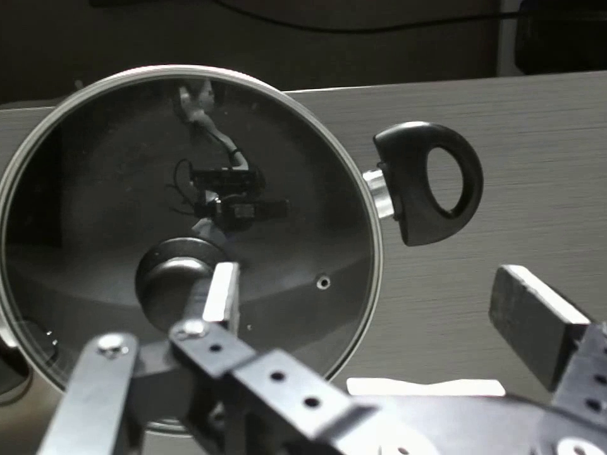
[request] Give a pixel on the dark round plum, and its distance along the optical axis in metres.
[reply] I don't see any dark round plum in this image.
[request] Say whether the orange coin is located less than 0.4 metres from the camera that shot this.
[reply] I don't see the orange coin anywhere in the frame.
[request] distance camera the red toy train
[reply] This image doesn't seem to have a red toy train in it.
